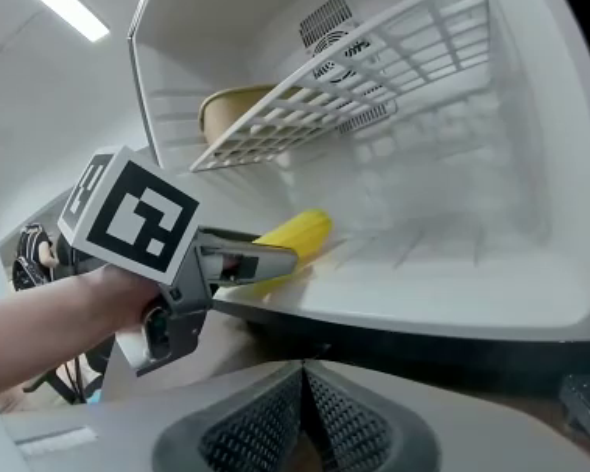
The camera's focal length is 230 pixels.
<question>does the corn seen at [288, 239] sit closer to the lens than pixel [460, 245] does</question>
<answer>No</answer>
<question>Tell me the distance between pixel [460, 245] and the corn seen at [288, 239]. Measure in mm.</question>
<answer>~171 mm</answer>
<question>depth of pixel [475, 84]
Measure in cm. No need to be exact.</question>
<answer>~19 cm</answer>
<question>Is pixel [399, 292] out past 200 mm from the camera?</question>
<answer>No</answer>
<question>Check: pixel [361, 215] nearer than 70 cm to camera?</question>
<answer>Yes</answer>
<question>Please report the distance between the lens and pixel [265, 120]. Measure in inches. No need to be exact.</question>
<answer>~9 in</answer>
